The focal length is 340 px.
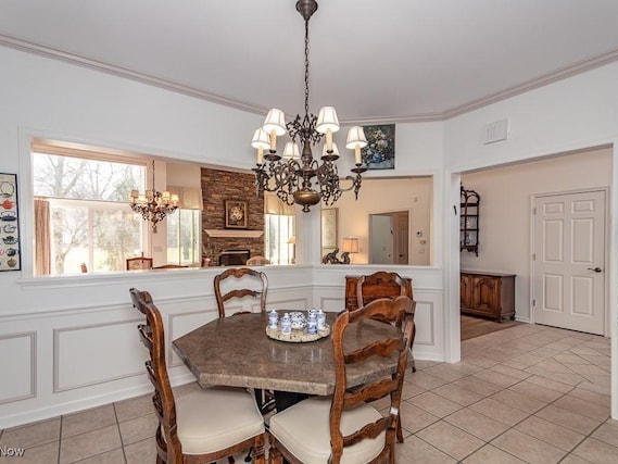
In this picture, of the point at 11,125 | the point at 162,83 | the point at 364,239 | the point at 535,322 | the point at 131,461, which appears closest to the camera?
the point at 131,461

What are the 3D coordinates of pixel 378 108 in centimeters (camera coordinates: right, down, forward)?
(72, -128, 353)

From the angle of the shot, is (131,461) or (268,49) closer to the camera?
(131,461)

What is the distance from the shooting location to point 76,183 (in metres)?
6.16

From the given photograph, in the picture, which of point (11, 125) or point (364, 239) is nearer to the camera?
point (11, 125)

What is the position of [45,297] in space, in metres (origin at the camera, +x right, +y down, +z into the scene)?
(-1.92, 0.47, 2.50)

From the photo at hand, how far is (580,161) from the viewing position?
4.83 metres

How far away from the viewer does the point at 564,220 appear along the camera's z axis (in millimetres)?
5005

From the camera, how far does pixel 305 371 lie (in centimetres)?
149

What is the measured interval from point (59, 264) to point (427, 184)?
693cm

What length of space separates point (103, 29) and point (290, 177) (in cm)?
158

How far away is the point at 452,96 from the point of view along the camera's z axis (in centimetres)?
324

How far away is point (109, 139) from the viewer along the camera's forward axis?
2.73m

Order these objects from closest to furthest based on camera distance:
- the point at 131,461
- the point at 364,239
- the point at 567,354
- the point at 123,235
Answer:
the point at 131,461 → the point at 567,354 → the point at 123,235 → the point at 364,239

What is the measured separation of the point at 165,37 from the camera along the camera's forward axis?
233cm

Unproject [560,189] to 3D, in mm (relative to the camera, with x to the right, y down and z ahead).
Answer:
(3736, -628, 5033)

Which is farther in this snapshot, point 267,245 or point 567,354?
point 267,245

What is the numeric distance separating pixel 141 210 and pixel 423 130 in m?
4.60

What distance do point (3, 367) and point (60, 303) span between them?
1.66 ft

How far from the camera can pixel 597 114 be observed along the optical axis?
101 inches

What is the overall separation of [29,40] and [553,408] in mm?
4692

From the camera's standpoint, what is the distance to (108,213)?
6.51 meters

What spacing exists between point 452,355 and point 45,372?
3663 millimetres
